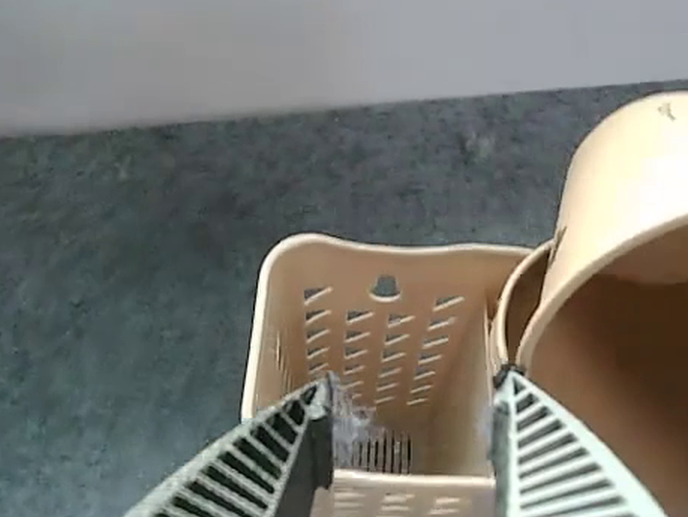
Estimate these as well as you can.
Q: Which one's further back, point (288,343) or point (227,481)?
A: point (288,343)
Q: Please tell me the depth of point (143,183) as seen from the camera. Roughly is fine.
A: 17 inches
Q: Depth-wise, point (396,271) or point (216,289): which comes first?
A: point (396,271)
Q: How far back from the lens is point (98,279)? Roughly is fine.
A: 15 inches
